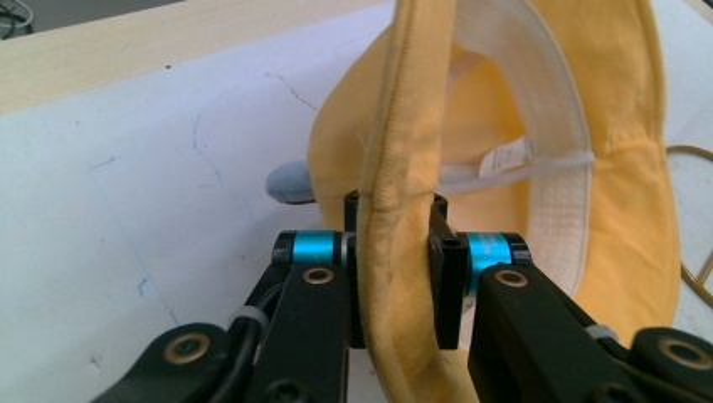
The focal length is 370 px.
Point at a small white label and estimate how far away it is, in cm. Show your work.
Pixel: (512, 155)
Edge pixels: (479, 169), (530, 147)
Apparent size = √((530 - 479)² + (169 - 147)²) = 56 px
Physical size ≈ 3.1 cm
Depth = focal length × physical size / apparent size = 370 × 3.1 / 56 = 20.5 cm
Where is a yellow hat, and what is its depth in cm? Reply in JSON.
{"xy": [501, 93], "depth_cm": 20.3}
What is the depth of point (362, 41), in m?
0.275
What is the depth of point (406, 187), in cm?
8.8
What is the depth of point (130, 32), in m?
0.246
